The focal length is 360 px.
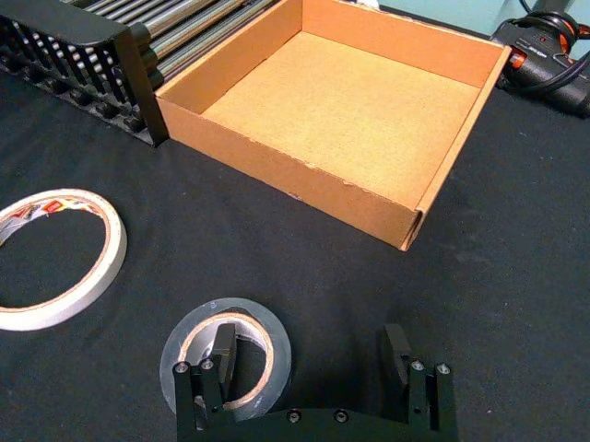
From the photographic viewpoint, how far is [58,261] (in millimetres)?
220

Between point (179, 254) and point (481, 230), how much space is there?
193mm

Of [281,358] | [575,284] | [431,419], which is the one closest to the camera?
[431,419]

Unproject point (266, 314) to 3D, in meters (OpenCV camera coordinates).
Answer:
(-0.015, 0.044, 0.182)

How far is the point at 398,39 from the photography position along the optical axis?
1.099 feet

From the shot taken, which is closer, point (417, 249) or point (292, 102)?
point (417, 249)

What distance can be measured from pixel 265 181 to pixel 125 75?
0.364ft

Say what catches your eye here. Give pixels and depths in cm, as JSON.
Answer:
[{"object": "white tape", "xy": [115, 250], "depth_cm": 21.2}, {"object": "silver tape", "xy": [274, 340], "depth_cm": 17.7}, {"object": "brown box", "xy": [287, 168], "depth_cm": 23.1}]

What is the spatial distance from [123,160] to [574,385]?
312 mm

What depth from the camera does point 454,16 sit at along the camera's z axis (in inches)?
15.47

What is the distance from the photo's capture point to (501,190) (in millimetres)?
255

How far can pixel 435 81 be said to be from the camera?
0.329 meters

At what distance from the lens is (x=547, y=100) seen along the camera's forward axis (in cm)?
30.8

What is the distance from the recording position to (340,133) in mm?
288

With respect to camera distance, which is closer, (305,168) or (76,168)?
(305,168)

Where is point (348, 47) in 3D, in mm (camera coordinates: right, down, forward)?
(51, -180, 362)

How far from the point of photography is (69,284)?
211 mm

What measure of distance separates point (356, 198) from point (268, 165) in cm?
6.4
